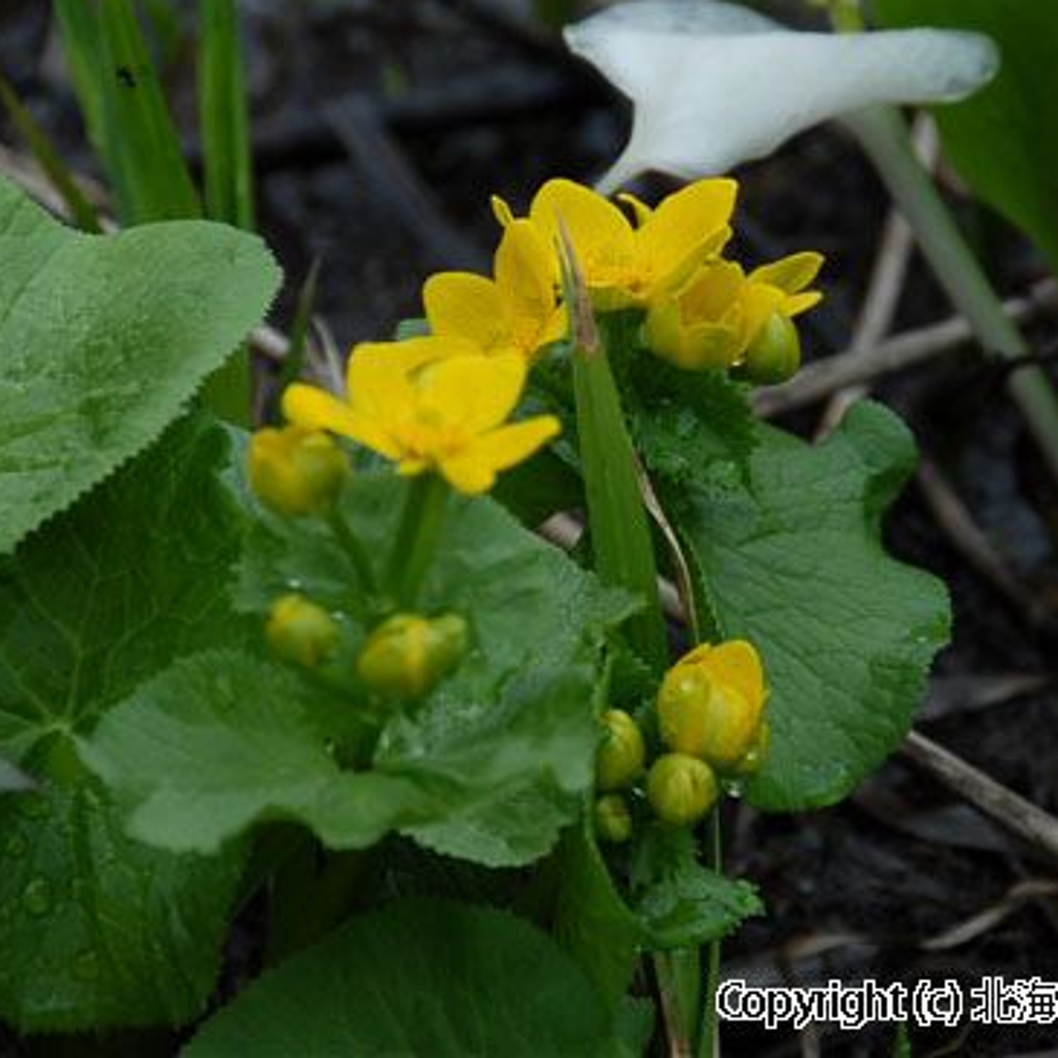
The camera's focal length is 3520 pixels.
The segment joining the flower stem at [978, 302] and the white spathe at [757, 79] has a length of 15.0 centimetres.
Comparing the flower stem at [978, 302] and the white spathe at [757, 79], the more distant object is the flower stem.
